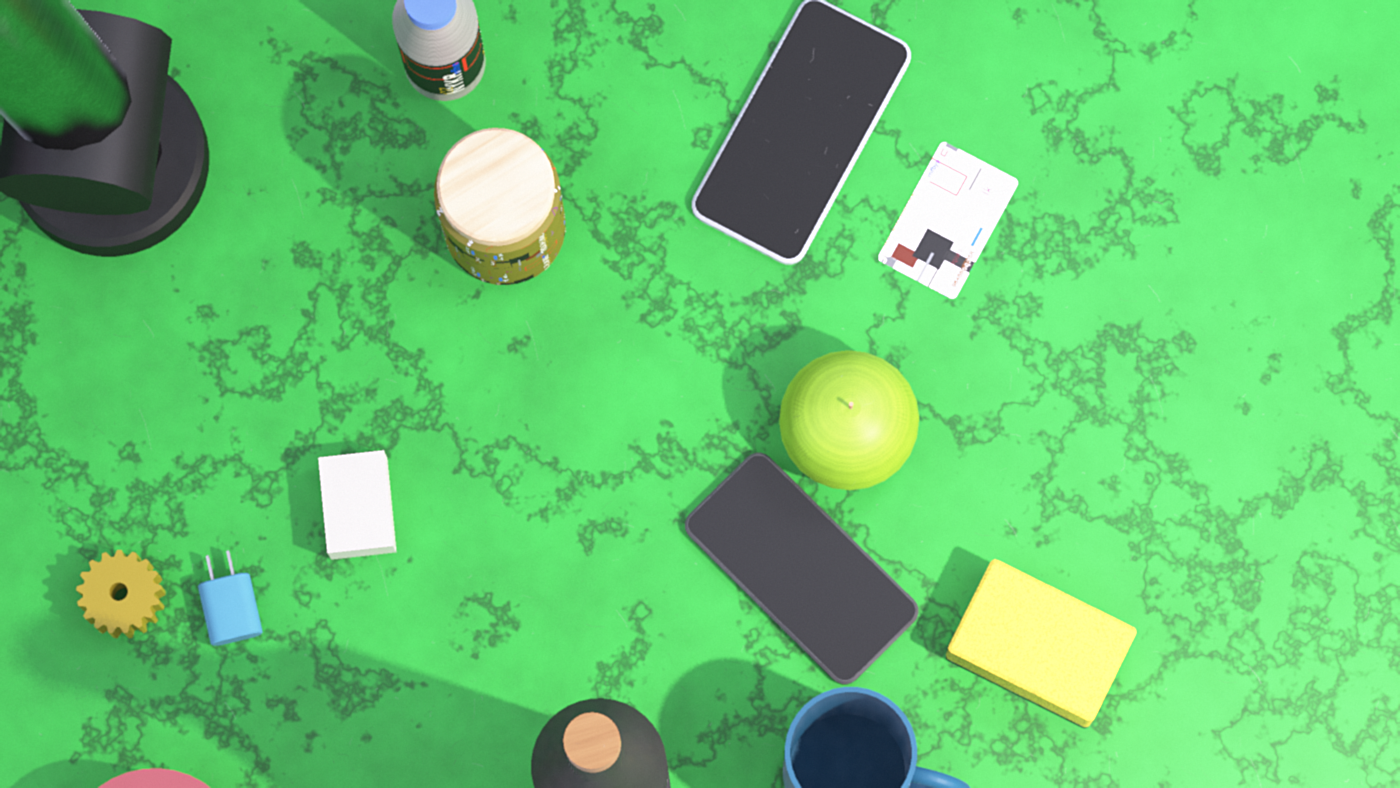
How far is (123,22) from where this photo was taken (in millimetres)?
2488

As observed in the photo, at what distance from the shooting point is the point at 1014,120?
2.631m

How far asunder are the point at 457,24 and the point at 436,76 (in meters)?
0.058

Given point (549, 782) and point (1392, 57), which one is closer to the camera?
point (549, 782)

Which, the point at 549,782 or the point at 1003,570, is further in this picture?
the point at 1003,570

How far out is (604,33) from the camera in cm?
264.5

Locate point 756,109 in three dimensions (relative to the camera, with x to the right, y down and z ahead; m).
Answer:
(0.035, -0.176, 2.626)

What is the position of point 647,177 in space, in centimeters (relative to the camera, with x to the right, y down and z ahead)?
(-3.2, -13.4, 262.6)

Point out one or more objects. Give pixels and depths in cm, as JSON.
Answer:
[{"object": "phone", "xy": [801, 568], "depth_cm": 256.7}, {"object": "charger", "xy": [229, 607], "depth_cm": 255.7}]

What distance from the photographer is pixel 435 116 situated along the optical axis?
2.635m

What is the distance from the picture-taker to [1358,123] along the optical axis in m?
2.629

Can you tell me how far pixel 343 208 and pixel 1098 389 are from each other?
478 millimetres

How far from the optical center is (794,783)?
244.4 centimetres

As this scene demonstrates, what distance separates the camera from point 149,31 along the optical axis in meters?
2.500

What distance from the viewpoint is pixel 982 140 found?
2629mm

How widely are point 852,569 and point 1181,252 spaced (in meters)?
0.285

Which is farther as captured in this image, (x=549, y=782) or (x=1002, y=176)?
(x=1002, y=176)

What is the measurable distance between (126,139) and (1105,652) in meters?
0.652
